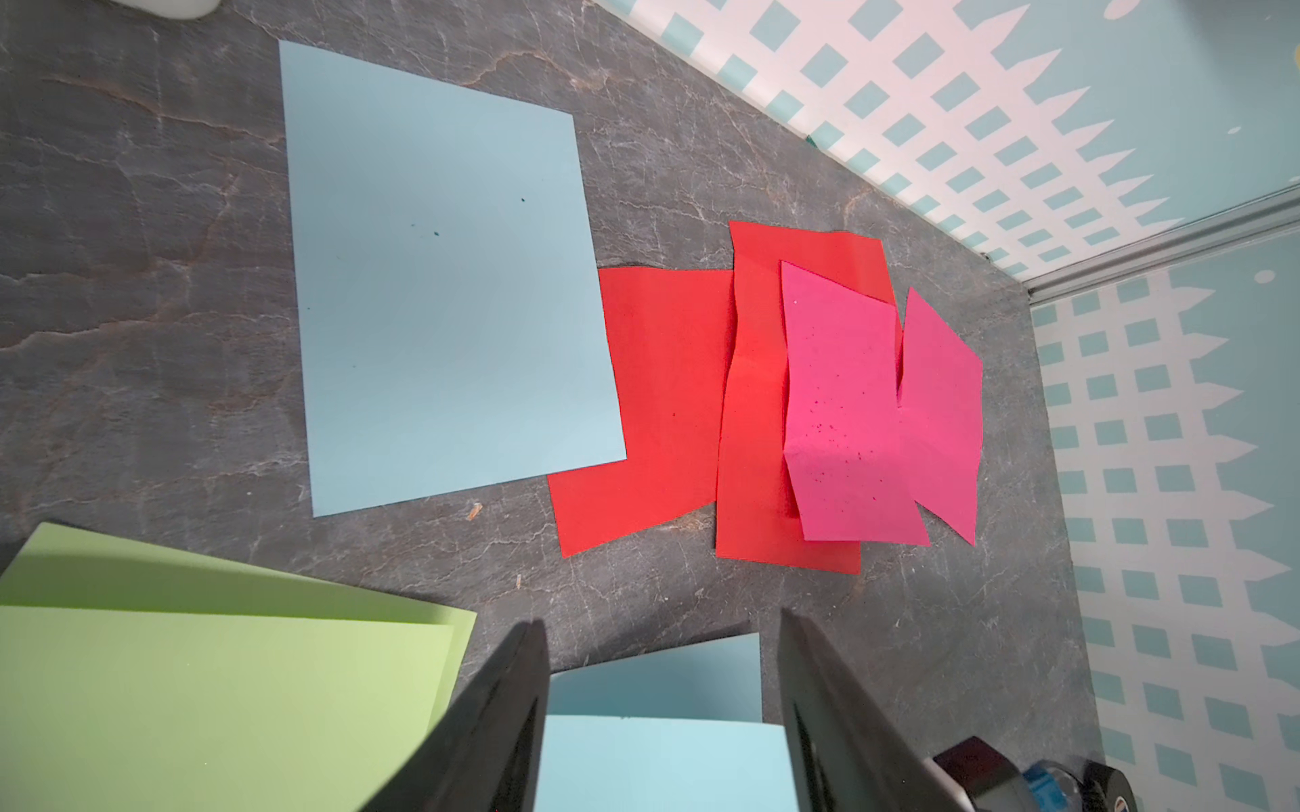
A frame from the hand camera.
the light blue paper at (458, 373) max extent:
20.8 centimetres.
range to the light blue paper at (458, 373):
22.8 centimetres.
